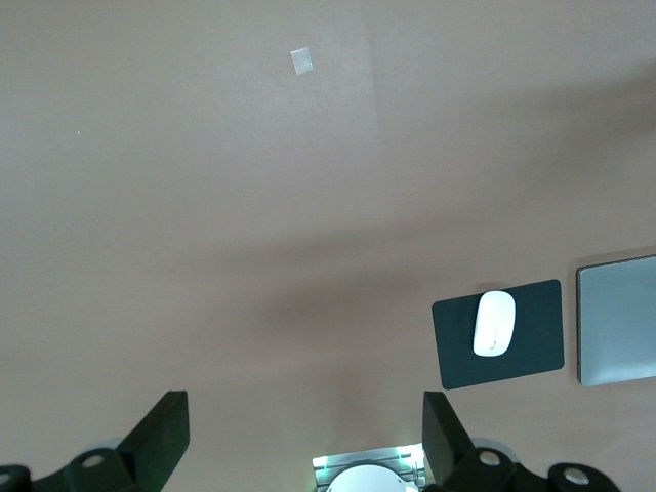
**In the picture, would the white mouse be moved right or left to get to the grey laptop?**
right

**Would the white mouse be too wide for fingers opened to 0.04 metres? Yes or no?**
yes

